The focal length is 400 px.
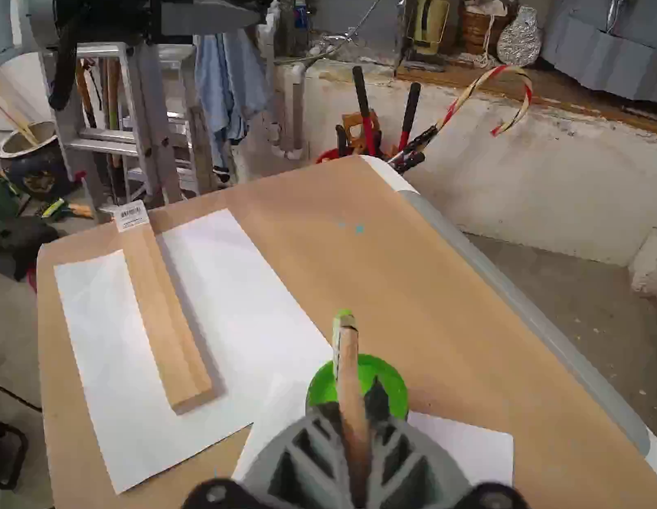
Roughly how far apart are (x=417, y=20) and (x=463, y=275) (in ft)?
4.35

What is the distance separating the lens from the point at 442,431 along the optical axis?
312 millimetres

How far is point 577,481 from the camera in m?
0.28

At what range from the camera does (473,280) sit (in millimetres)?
436

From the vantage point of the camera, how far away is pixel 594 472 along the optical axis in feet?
0.92

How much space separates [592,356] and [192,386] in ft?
4.45

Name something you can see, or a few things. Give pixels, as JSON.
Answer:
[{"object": "brush", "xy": [347, 362]}, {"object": "paint", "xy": [385, 379]}]

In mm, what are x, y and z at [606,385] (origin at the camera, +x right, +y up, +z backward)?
(264, -120, -333)

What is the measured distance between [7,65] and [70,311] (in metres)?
2.27

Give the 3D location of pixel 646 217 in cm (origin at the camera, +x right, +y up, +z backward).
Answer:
(119.4, 16.5, -134.8)

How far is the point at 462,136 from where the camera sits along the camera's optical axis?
4.618ft

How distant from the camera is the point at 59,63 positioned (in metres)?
0.28

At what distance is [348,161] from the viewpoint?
0.61 m

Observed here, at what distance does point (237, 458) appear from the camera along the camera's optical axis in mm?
300

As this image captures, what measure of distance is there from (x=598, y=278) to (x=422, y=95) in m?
0.99

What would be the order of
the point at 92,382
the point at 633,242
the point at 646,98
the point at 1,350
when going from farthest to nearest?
1. the point at 633,242
2. the point at 1,350
3. the point at 646,98
4. the point at 92,382

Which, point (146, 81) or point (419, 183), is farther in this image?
point (419, 183)

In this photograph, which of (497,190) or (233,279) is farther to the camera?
(497,190)
